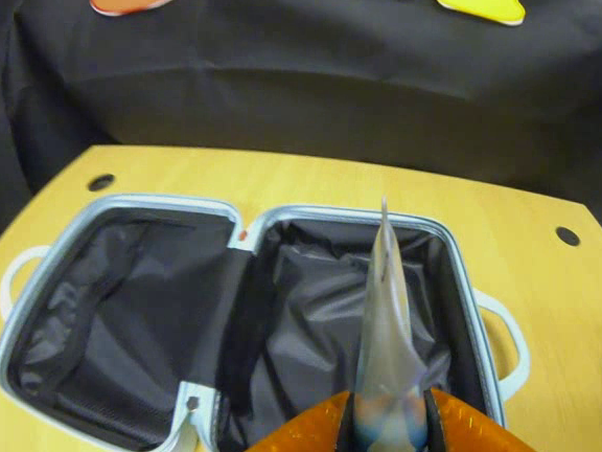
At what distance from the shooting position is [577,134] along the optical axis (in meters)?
0.427

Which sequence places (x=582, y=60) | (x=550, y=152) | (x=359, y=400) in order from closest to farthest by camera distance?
(x=359, y=400) → (x=582, y=60) → (x=550, y=152)

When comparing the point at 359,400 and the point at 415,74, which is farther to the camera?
the point at 415,74

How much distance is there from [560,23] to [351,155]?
45.3cm

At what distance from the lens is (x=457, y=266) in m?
0.296

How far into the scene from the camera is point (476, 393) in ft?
0.663

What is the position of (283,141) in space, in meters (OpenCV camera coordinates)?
(-0.036, -0.166, 0.566)

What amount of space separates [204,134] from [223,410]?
0.511m

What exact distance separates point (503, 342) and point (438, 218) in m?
0.244

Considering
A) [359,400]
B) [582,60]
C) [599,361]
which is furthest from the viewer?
[582,60]

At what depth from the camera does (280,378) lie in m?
0.264

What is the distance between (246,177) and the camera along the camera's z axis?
0.562m

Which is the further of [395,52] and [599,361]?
[395,52]

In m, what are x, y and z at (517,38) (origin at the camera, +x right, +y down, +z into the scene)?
(0.297, -0.346, 0.351)

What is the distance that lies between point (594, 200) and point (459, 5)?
1.782 ft

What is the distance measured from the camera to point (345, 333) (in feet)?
0.987

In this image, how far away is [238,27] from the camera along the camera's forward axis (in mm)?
430

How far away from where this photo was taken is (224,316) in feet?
0.855

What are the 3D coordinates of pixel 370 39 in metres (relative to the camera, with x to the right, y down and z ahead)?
(0.078, -0.317, 0.414)

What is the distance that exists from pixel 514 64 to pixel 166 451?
679 mm

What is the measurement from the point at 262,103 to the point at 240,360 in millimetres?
441

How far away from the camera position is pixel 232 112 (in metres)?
0.538

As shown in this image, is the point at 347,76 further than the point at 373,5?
Yes
